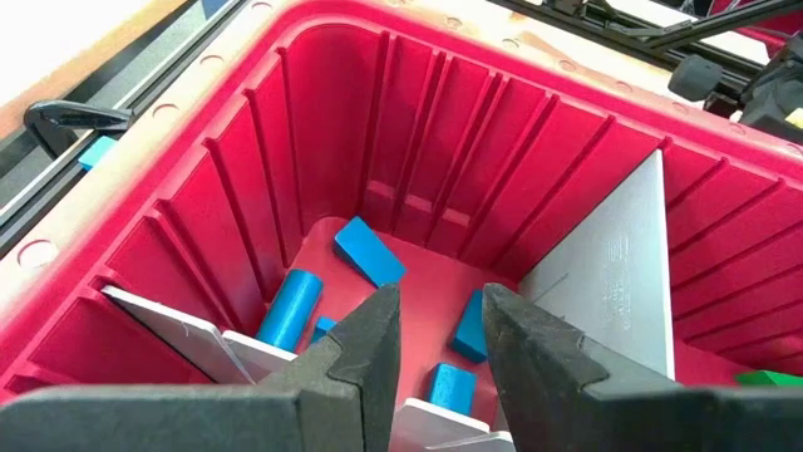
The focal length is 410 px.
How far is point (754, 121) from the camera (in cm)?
37.5
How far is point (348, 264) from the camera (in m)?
0.358
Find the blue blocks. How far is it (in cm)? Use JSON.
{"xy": [368, 251], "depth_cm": 35.1}
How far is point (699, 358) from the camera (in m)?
0.372
